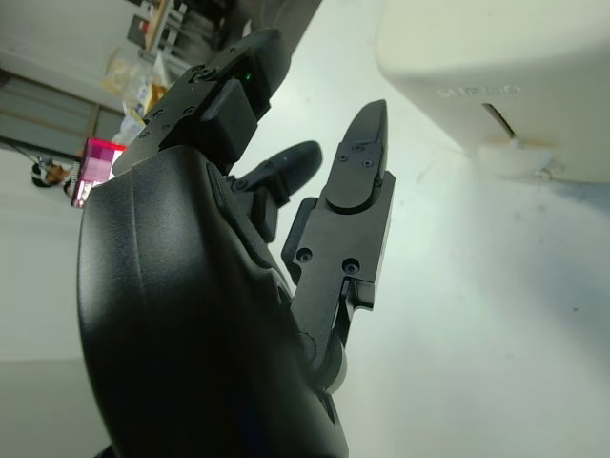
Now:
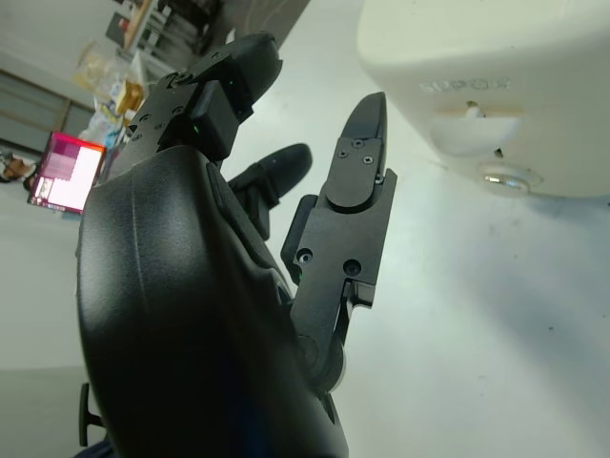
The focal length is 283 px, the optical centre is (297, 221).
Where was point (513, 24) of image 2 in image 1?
[520, 37]
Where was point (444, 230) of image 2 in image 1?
[469, 218]
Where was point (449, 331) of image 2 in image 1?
[476, 315]
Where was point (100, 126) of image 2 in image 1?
[131, 129]
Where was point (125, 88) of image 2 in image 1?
[151, 91]
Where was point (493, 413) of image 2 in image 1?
[519, 390]
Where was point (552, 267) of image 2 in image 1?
[577, 251]
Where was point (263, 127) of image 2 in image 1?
[286, 123]
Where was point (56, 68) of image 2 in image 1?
[84, 74]
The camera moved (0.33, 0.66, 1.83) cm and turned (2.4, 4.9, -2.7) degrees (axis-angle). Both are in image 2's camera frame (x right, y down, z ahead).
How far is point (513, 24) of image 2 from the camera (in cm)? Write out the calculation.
Match in image 1: (520, 37)
Lens distortion: small
Without the rotation = (520, 37) rotated by (-2.4, -4.9, 2.7) degrees = (486, 73)
Disparity in y = 73 - 24 = 49 px
Pixels from centre = 73 - 221 = -148 px
Depth = (focal length * move down - pixels from centre * move ahead) / disparity = (283 * 0.66 - (-148) * 1.83) / 49 = (186.78 - (-270.84)) / 49 = 457.62 / 49 = 9.3 cm
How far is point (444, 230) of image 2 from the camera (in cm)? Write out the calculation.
Match in image 1: (469, 218)
Lens distortion: small
Without the rotation = (469, 218) rotated by (-2.4, -4.9, 2.7) degrees = (437, 237)
Disparity in x = 437 - 444 = -7 px, too small to triangulate
Depth by eye ≈ 23.7 cm
